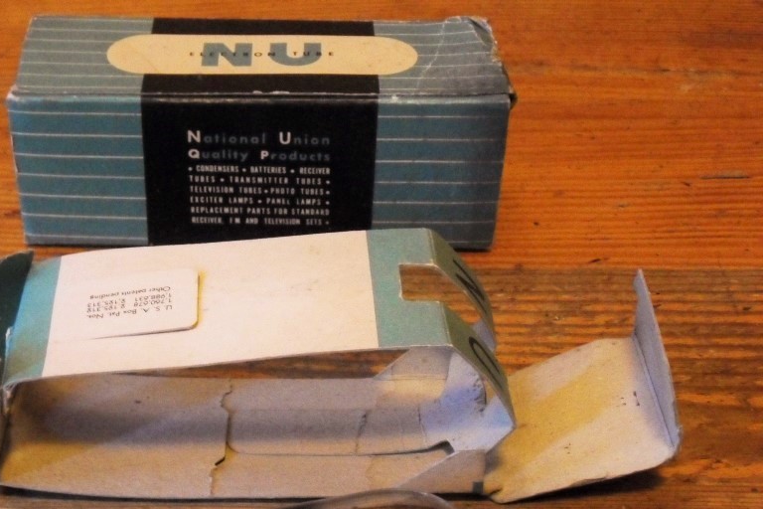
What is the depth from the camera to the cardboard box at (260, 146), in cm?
51.7
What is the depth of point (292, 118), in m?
0.489
